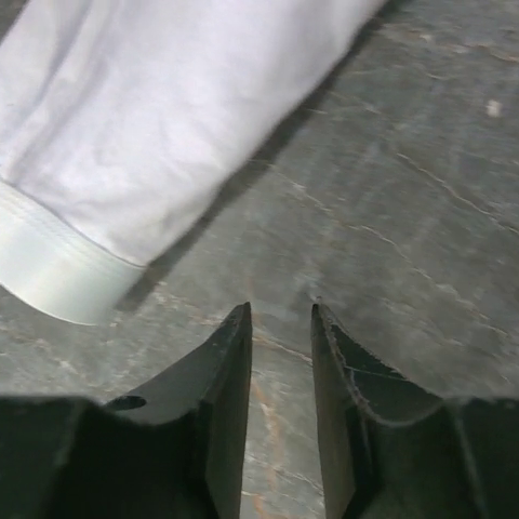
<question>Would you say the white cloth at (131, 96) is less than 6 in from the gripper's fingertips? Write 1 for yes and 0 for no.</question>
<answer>1</answer>
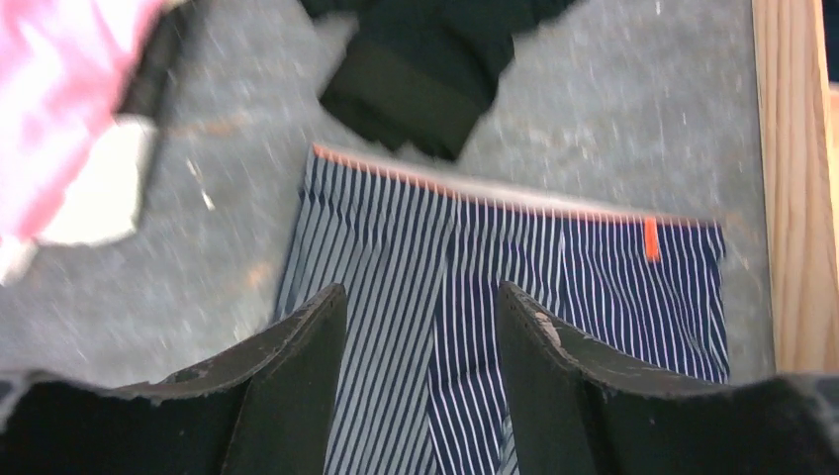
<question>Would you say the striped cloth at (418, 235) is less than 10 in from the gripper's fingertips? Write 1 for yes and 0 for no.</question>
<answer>1</answer>
